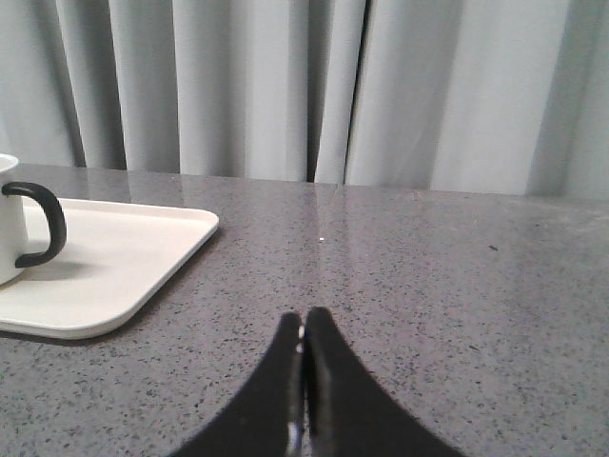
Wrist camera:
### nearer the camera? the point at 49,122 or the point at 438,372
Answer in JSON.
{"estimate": "point at 438,372"}

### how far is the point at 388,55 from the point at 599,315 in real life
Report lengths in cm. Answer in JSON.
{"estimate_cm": 38.0}

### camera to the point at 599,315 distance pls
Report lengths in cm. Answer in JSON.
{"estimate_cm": 34.0}

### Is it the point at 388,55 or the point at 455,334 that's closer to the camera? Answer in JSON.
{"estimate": "point at 455,334"}

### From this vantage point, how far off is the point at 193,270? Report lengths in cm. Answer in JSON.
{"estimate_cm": 38.7}

